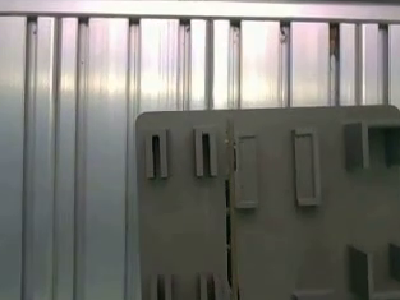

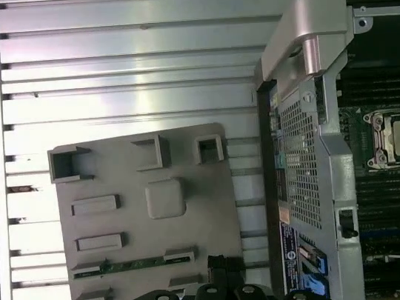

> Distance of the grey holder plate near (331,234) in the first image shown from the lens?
Looking through the camera, the grey holder plate near (331,234) in the first image shown is about 389 mm away.
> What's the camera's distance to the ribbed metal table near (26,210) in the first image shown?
The estimated depth of the ribbed metal table near (26,210) in the first image shown from the camera is 390 mm.
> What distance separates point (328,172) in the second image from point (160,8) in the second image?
The segment joining point (328,172) in the second image and point (160,8) in the second image has a length of 302 mm.
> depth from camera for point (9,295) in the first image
Point (9,295) in the first image sits 389 mm from the camera.
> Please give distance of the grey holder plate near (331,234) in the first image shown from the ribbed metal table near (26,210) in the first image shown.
As the crow flies, the grey holder plate near (331,234) in the first image shown to the ribbed metal table near (26,210) in the first image shown is 235 mm.
